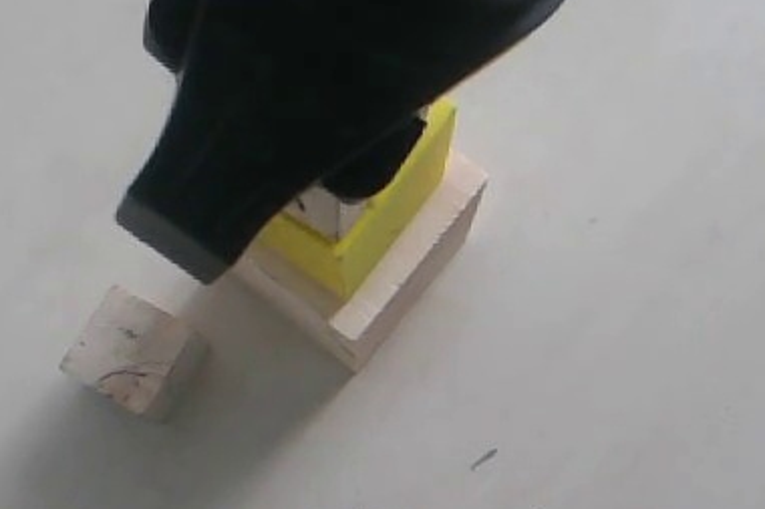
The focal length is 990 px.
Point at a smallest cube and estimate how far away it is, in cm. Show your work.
Pixel: (137, 355)
Opposite edges: (110, 398), (163, 312)
Apparent size = √((163 - 110)² + (398 - 312)²) = 101 px
True size ≈ 3.9 cm
Distance = focal length × true size / apparent size = 990 × 3.9 / 101 = 38.2 cm
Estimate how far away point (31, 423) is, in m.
0.420
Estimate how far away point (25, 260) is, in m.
0.433
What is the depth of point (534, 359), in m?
0.425
